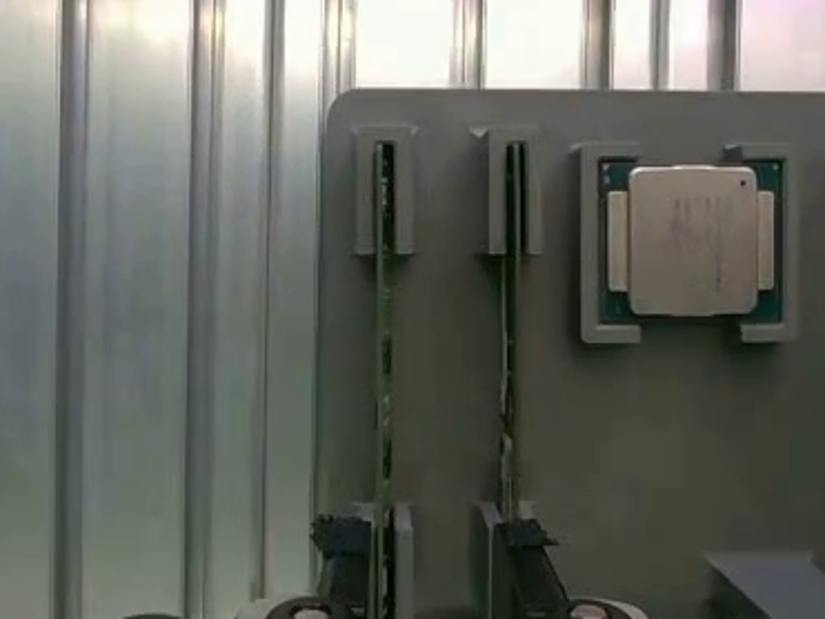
Query: For a two-finger grasp, how wide is the square silver-capped processor, in cm? Digits only.
Result: 3.7
Query: What depth would a depth sensor at the camera report for the square silver-capped processor, in cm? Digits only.
Result: 25.1
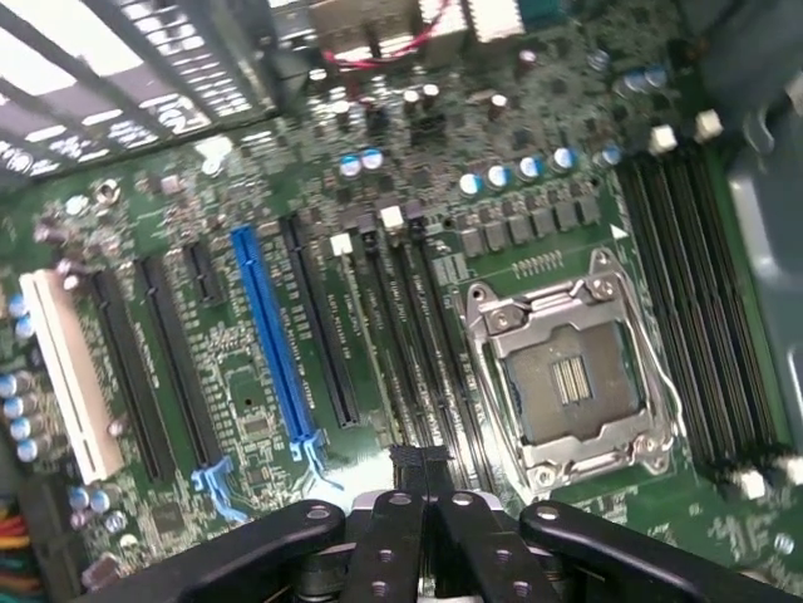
Query: What depth would a depth sensor at the camera report for the motherboard, in cm? Digits only.
Result: 20.8
